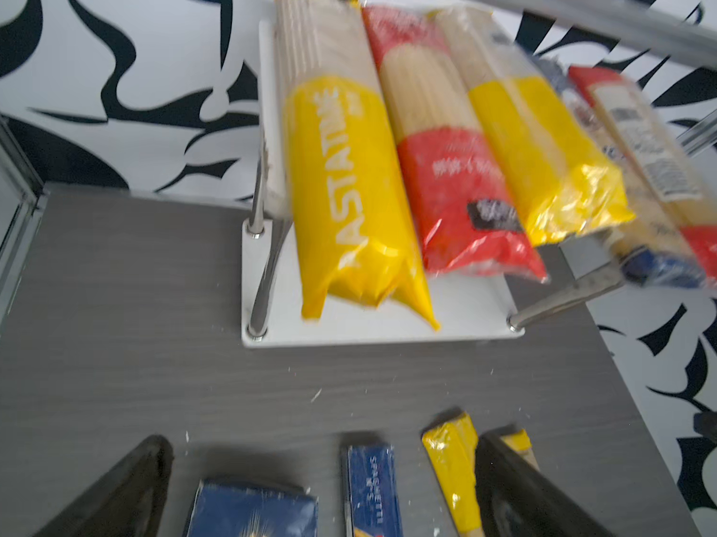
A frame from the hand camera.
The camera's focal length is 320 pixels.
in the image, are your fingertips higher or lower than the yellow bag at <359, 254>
Lower.

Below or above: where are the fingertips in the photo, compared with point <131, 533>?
Above.

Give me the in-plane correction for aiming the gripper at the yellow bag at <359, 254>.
2.0 cm right, 3.0 cm up.

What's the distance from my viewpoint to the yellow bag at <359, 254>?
14.6 cm.

